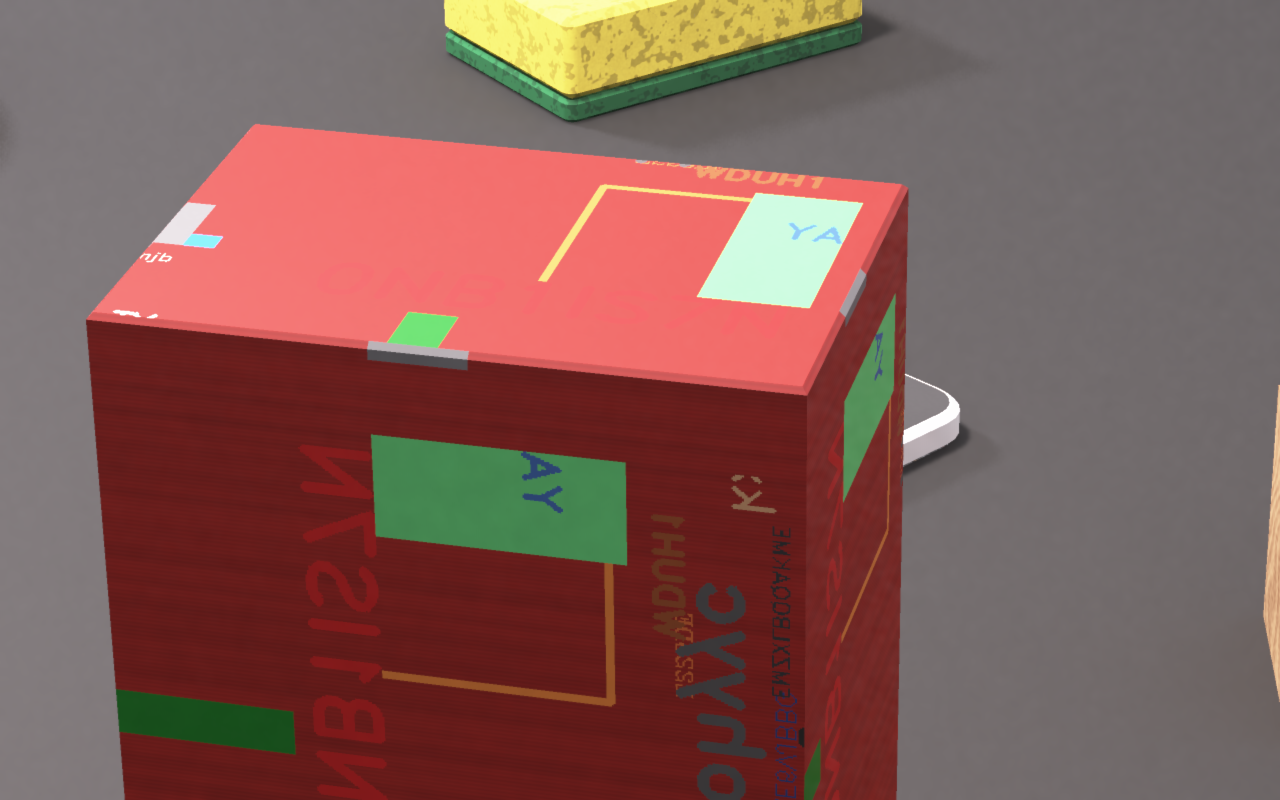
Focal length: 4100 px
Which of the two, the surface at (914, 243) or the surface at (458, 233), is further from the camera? the surface at (914, 243)
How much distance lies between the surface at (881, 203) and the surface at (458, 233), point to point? approximately 5.7 centimetres
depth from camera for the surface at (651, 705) approximately 52.5 centimetres
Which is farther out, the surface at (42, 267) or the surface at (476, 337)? the surface at (42, 267)
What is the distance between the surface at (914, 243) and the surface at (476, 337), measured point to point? approximately 44.3 centimetres
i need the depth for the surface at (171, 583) approximately 53.6 centimetres
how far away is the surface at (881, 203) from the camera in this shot approximately 54.8 centimetres
